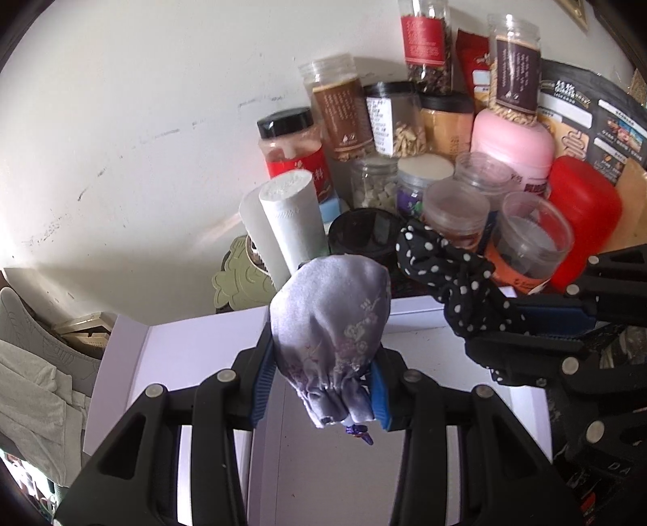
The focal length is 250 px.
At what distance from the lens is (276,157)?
0.284 m

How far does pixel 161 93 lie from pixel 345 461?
487 mm

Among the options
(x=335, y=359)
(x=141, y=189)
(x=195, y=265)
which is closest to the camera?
(x=335, y=359)

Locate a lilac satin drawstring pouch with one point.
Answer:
(329, 323)

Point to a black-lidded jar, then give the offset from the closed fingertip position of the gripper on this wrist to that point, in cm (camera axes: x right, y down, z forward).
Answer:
(364,234), offset (4.8, -6.4, 13.2)

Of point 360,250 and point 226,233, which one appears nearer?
point 360,250

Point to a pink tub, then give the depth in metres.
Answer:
(512, 141), 0.200 metres

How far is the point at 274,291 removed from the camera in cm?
34.8

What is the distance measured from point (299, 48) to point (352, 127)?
13.4 centimetres

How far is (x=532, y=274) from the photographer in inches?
7.30

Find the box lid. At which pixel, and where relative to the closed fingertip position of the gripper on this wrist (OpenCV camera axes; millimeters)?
[121,364], offset (-313, 126, 144)

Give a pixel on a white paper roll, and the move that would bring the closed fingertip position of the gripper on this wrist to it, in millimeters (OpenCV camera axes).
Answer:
(291, 218), offset (-27, -76, 105)

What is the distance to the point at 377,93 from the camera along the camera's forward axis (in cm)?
23.0

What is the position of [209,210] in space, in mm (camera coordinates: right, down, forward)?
(-184, -87, 381)

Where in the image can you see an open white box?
(332, 477)

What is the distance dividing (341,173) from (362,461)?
35.5 centimetres

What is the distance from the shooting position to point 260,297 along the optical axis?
34.8 cm

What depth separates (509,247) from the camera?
0.644 feet

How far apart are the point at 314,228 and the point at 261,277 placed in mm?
150

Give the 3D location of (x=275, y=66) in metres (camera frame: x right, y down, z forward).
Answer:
(-0.057, -0.251, 0.244)

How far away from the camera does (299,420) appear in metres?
0.221

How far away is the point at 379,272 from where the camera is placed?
0.098 metres

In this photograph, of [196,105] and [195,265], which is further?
[195,265]
